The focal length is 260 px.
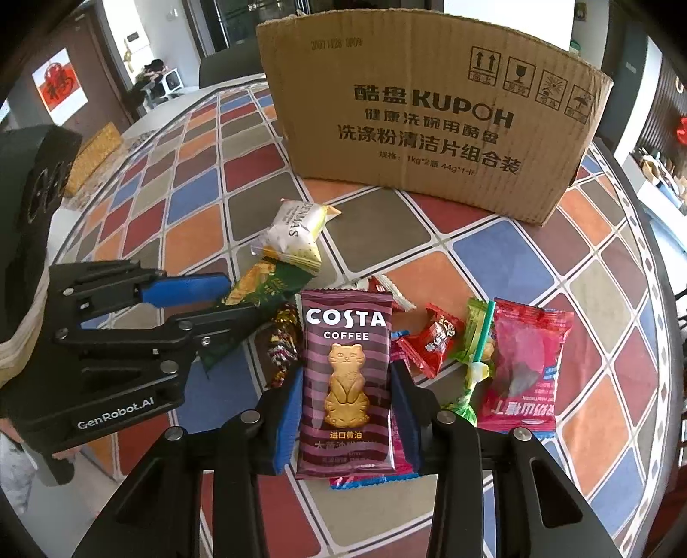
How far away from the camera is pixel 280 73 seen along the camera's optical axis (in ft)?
0.420

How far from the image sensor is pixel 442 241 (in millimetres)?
181

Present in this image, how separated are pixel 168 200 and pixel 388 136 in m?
0.260

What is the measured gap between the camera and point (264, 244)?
0.544ft

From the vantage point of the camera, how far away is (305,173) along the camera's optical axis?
0.712 ft

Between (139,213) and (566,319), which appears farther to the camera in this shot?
(139,213)

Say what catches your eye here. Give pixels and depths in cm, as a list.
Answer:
- Costa biscuit packet [345, 378]: 11.1 cm

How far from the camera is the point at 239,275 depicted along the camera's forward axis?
185 mm

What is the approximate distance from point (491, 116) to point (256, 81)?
645mm

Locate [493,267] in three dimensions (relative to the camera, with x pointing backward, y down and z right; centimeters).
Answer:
(-16.7, -2.0, 10.4)

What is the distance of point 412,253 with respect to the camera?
178 millimetres

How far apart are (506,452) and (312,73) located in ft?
0.707

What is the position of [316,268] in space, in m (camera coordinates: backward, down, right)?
(-0.167, -0.017, -0.020)

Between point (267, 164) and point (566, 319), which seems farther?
point (267, 164)

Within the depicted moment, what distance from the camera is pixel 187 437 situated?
0.211 ft

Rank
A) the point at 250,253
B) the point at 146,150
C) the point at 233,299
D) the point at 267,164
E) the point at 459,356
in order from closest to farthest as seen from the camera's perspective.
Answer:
the point at 459,356 < the point at 233,299 < the point at 250,253 < the point at 267,164 < the point at 146,150

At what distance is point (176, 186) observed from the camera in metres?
0.262

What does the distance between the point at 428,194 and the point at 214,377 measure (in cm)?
21.0
